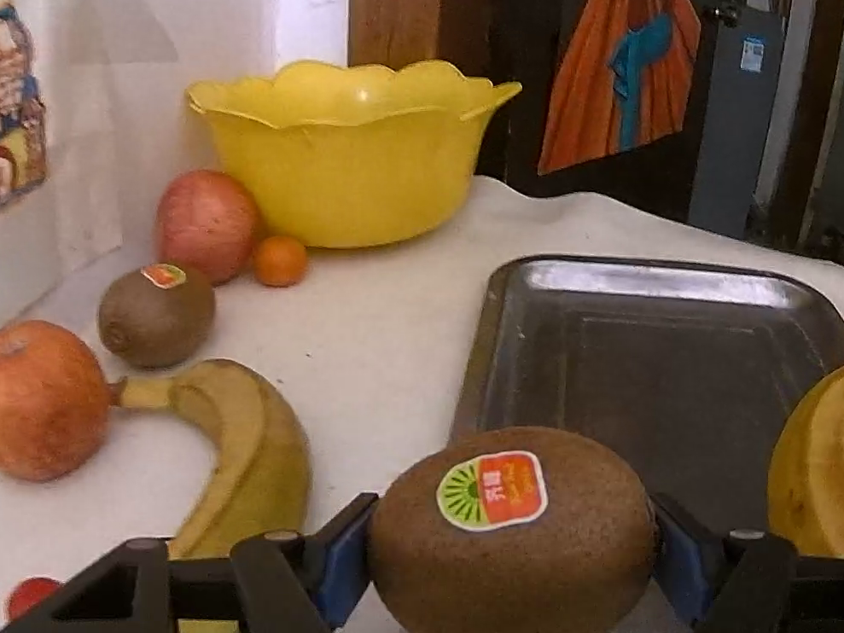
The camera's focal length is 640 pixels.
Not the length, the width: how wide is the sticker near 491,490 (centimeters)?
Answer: It measures about 2.0 centimeters.
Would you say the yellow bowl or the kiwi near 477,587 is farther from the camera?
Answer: Looks like the yellow bowl.
